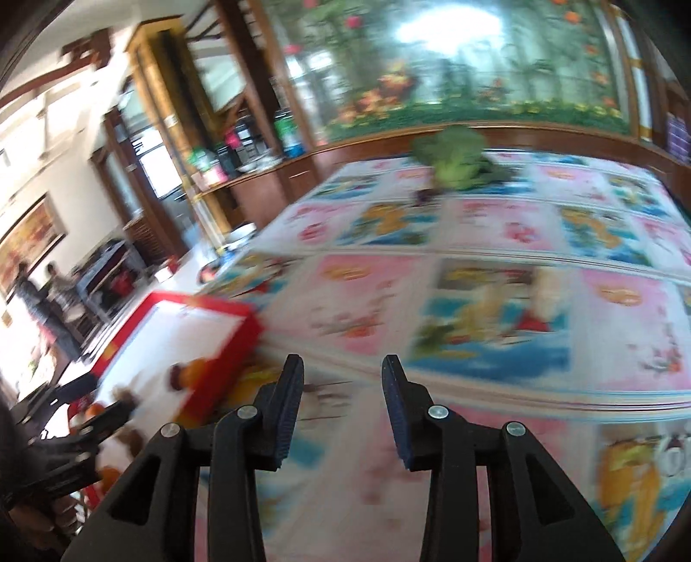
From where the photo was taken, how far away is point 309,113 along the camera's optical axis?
1.185m

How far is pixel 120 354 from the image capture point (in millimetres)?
280

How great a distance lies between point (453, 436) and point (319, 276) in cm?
24.0

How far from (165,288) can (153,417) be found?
2.914m

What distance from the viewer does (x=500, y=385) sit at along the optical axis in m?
0.136

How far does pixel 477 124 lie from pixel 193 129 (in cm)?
187.0

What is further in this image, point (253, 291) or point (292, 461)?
point (253, 291)

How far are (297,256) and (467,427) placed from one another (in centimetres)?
30.2

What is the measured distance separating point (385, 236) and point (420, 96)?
1075mm

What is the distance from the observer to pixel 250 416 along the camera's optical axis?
71 millimetres

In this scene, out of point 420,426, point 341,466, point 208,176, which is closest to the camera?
point 420,426

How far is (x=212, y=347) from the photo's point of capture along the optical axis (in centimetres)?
23.2

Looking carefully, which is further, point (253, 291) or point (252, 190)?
point (252, 190)

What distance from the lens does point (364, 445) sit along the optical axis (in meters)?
0.137

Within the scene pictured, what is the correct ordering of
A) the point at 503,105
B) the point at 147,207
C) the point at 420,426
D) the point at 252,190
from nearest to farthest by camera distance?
the point at 420,426
the point at 503,105
the point at 252,190
the point at 147,207

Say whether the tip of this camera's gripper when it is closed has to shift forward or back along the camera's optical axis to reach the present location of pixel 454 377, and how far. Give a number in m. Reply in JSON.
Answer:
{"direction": "forward", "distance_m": 0.024}

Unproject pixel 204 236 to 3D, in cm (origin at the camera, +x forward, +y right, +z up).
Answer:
(203.9, -118.6, 48.5)

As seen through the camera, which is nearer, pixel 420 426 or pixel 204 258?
pixel 420 426

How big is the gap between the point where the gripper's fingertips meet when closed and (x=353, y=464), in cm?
6.2

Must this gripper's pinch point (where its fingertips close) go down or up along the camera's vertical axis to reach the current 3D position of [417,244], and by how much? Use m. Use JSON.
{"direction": "up", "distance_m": 0.088}

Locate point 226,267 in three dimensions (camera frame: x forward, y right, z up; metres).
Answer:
(0.362, -0.169, 0.037)

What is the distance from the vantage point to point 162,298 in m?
0.329

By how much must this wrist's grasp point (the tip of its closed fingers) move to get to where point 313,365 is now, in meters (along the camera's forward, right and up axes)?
(0.069, -0.023, -0.019)

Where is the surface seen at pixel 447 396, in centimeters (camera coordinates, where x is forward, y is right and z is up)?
(14.5, 6.4, -6.3)

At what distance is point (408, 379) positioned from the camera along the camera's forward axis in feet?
0.536

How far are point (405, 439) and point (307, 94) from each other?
1.526 m

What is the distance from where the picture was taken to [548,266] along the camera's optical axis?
18.6 cm
